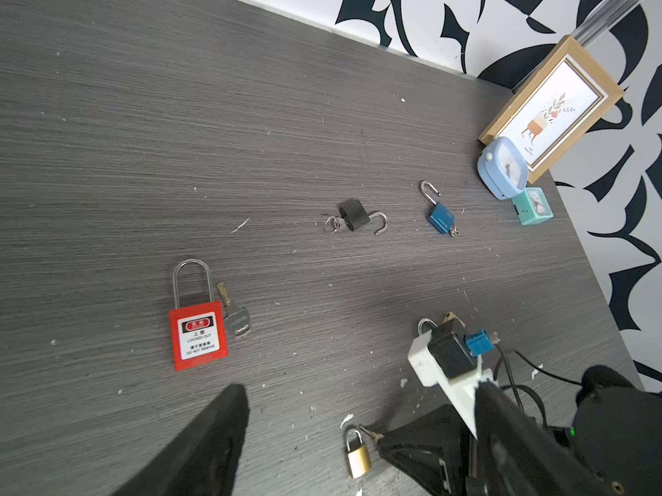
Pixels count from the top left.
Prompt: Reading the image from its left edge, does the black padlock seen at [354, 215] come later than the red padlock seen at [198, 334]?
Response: yes

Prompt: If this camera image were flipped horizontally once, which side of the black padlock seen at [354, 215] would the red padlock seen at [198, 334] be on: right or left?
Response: right

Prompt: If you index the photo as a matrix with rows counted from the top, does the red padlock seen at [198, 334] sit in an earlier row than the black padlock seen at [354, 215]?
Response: no

